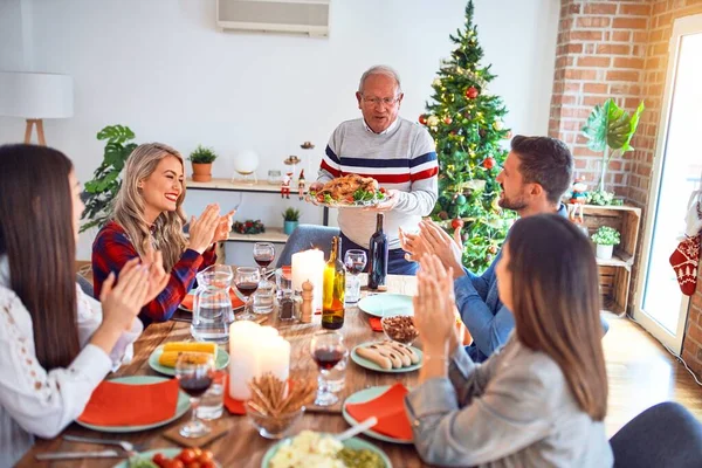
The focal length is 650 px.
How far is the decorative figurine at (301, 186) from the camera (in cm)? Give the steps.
Opposite edges: (302, 168), (301, 199)
Real size ~ 23.4 cm
Size in pixels = sqrt((302 - 301)**2 + (199 - 168)**2) = 31 px
Depth = focal length * real size / size in pixels = 650 * 23.4 / 31 = 490.6 cm
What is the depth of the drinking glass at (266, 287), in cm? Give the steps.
Opposite edges: (264, 242), (262, 314)
Real size ~ 25.8 cm
Size in pixels = sqrt((264 - 262)**2 + (314 - 242)**2) = 72 px
Depth = focal length * real size / size in pixels = 650 * 25.8 / 72 = 232.9 cm
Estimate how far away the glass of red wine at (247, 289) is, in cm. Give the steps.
Opposite edges: (248, 266), (244, 320)
Real size ~ 17.2 cm
Size in pixels = sqrt((248 - 244)**2 + (320 - 266)**2) = 54 px
Depth = focal length * real size / size in pixels = 650 * 17.2 / 54 = 207.0 cm
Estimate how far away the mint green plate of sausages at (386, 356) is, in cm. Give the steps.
Opposite edges: (350, 351), (421, 362)
Real size ~ 19.3 cm
Size in pixels = sqrt((421 - 350)**2 + (362 - 351)**2) = 72 px
Depth = focal length * real size / size in pixels = 650 * 19.3 / 72 = 174.2 cm
